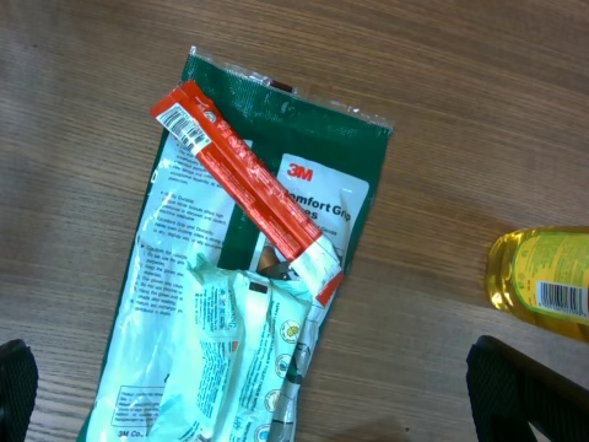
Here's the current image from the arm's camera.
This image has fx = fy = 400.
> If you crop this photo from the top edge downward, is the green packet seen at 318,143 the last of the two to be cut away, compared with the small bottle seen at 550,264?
No
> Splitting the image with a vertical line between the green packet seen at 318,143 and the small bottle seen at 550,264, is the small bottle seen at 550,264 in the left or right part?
Right
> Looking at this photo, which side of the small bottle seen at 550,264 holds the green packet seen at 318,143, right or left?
Left
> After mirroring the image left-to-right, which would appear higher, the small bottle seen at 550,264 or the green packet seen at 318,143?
The green packet
